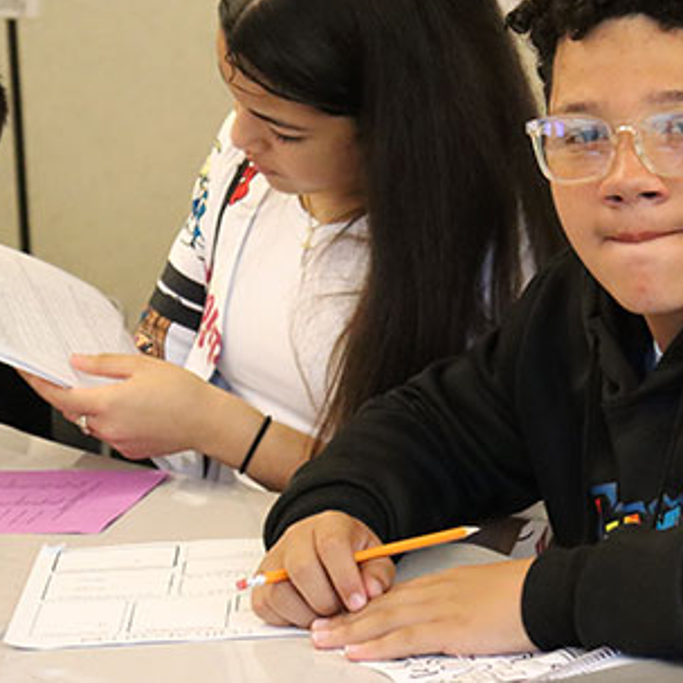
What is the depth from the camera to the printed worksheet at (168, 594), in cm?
163.0
